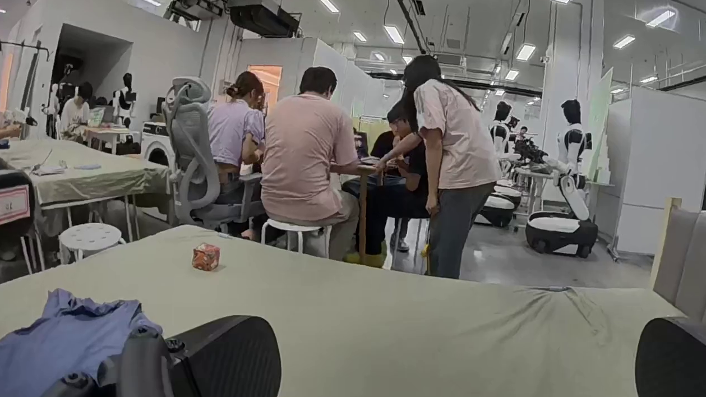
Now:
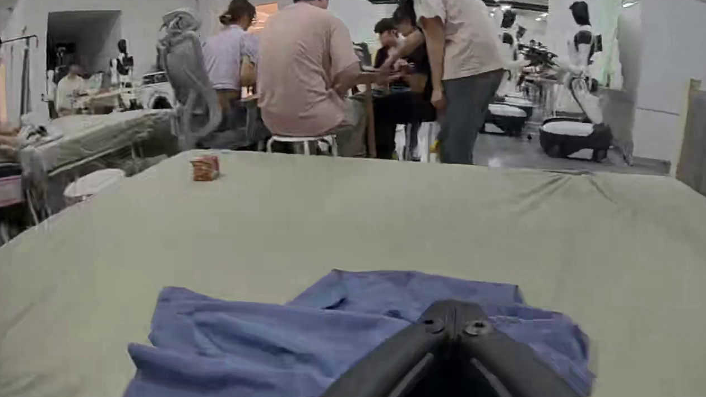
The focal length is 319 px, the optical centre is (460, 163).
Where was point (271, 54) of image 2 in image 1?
[276, 143]
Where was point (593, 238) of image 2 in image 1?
[568, 365]
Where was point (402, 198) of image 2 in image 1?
[396, 317]
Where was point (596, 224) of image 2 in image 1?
[572, 350]
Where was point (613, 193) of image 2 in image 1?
[591, 313]
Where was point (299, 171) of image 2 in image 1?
[297, 273]
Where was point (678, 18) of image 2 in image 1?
[666, 113]
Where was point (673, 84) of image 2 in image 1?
[658, 177]
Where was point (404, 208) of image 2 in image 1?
[398, 329]
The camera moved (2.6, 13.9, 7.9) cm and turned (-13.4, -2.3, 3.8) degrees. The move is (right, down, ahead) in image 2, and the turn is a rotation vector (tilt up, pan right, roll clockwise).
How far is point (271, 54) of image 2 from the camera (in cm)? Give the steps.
In image 1: (276, 143)
Lens distortion: too large to triangulate
Depth by eye ≈ 125.3 cm
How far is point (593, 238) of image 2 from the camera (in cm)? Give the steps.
In image 1: (568, 365)
Lens distortion: too large to triangulate
Depth by eye ≈ 61.2 cm
